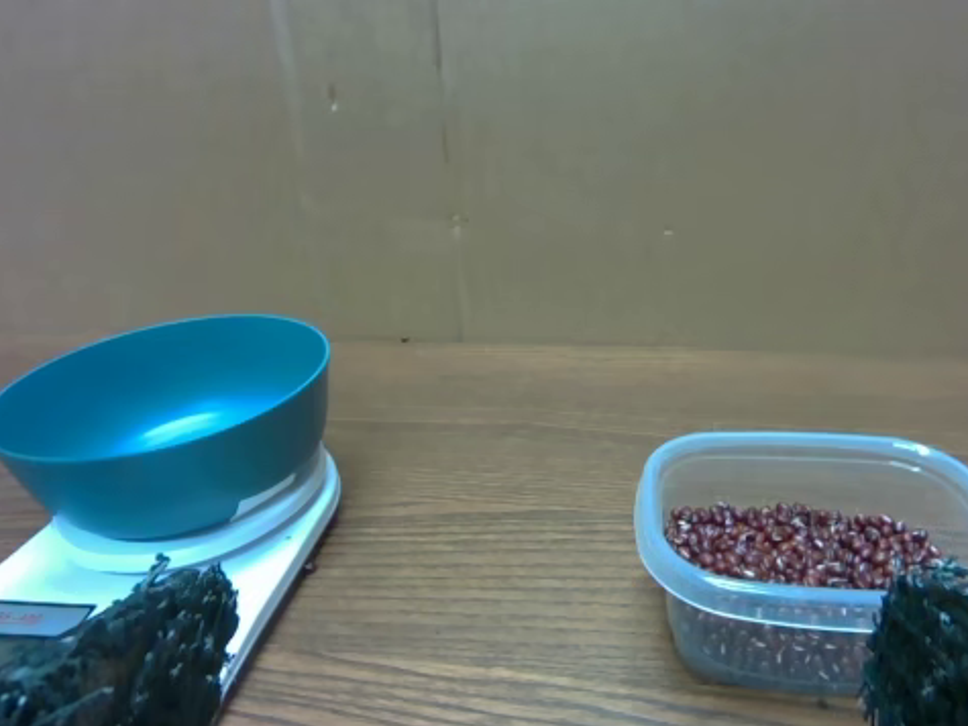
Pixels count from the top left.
From the jaws, how far left or right is the sky-blue bowl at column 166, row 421 in metres? Digits only. Count right as positive. -0.254
What's the remaining forward stroke to the sky-blue bowl in metres? Digits only. 0.294
from the fingertips, is the container at column 767, row 635 under 0.4 meters away
(yes/no) yes
How far does the camera sit from the white scale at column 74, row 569 in metres? Digits only. 0.335
